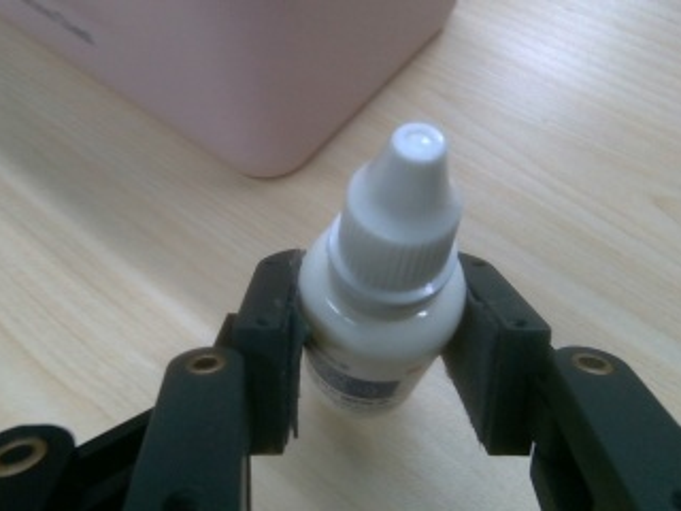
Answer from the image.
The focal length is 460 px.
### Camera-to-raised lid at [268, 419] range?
I can't find the raised lid in this picture.

### Next: the point at [422, 96] or the point at [677, 356], which is closer to the camera?
the point at [677, 356]

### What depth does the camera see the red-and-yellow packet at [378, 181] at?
I don't see any red-and-yellow packet in this image.

### If I drew a straight line from the point at [128, 314] to the pale pink plastic box at [228, 64], how long would it be?
around 8.4 cm

### From where the camera is, is the point at [586, 431] the more distant one compared to the small white plastic dropper bottle?
no

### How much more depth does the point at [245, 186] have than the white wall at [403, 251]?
I don't see the white wall anywhere in the frame.

### Any light wood-grain tabletop in view?
yes

